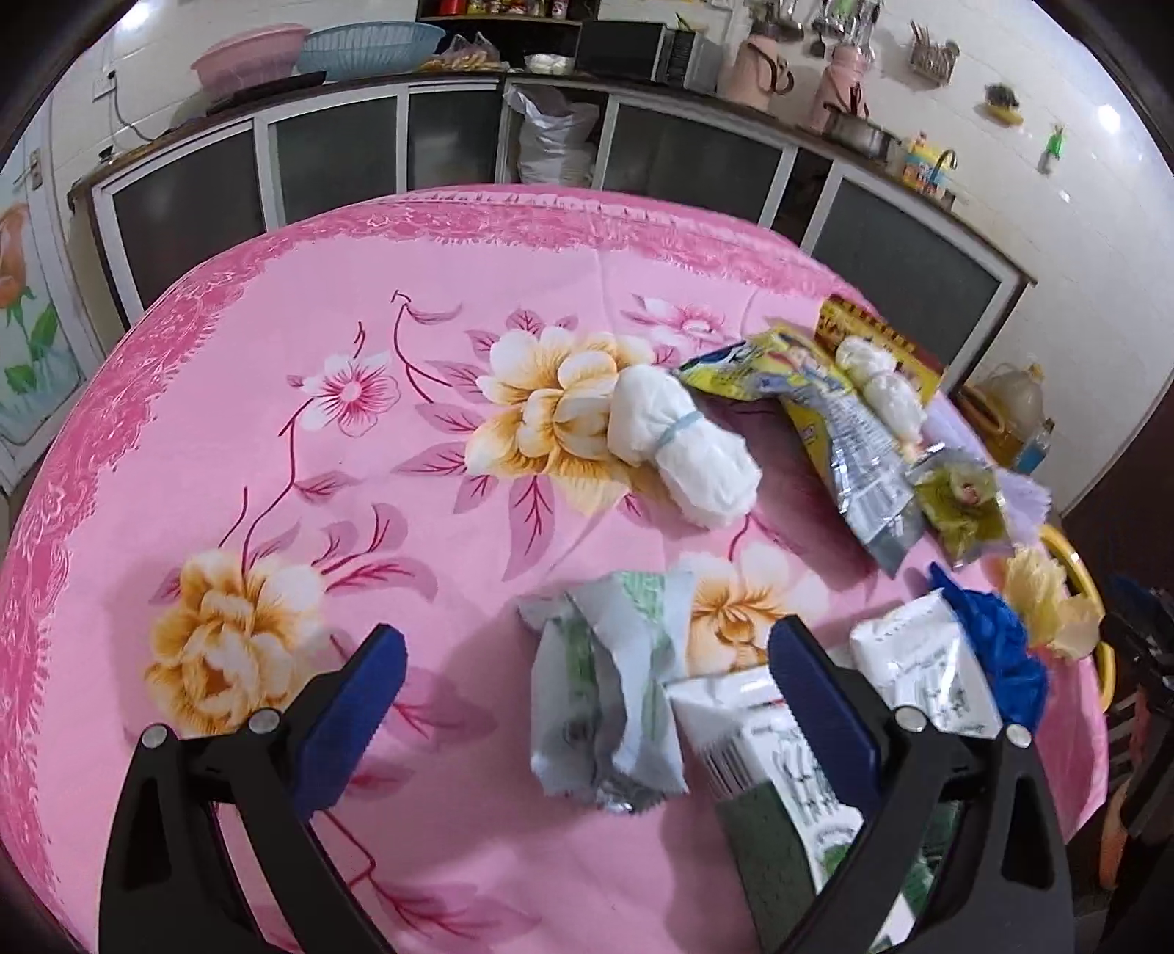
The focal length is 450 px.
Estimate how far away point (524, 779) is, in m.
0.127
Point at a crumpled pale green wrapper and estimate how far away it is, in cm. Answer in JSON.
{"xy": [610, 705], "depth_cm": 10.7}
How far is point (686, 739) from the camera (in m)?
0.138
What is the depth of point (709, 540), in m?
0.198
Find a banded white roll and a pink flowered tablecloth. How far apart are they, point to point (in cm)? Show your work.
Banded white roll: pixel (683, 448), depth ≈ 19.0 cm
Pink flowered tablecloth: pixel (294, 308), depth ≈ 25.7 cm
Gap in the image plane ≈ 28.0 cm
Depth gap = 25.7 - 19.0 = 6.7 cm
Straight-line distance = sqrt(gap in the image plane^2 + depth gap^2) = sqrt(28.0^2 + 6.7^2) = 28.8 cm
